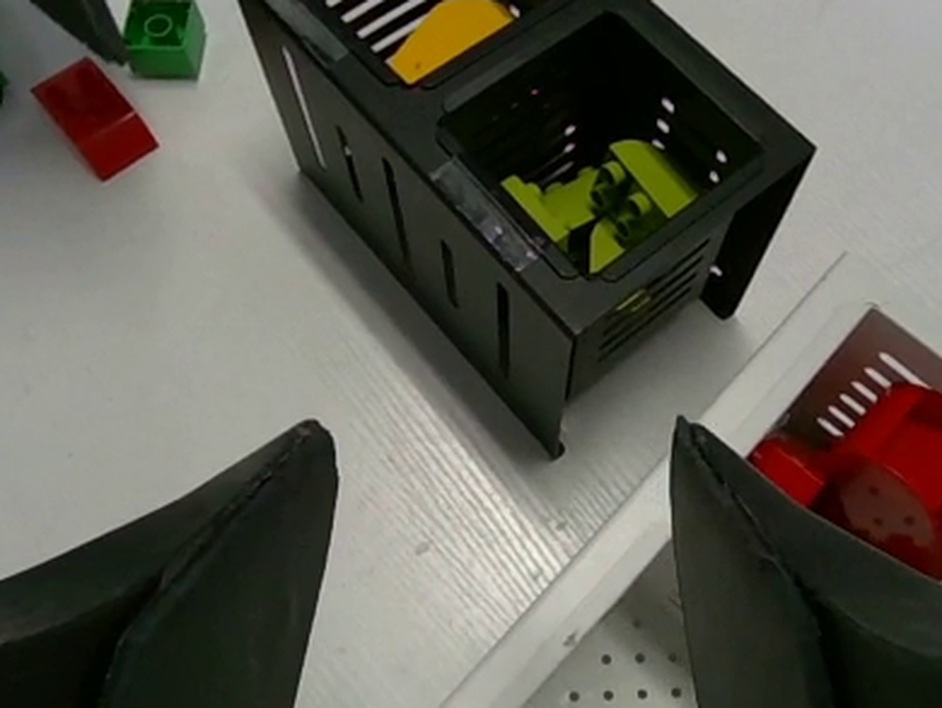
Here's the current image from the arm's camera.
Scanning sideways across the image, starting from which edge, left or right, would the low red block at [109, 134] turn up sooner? Left.
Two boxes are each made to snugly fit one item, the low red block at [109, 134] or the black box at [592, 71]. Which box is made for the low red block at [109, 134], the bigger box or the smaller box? The smaller box.
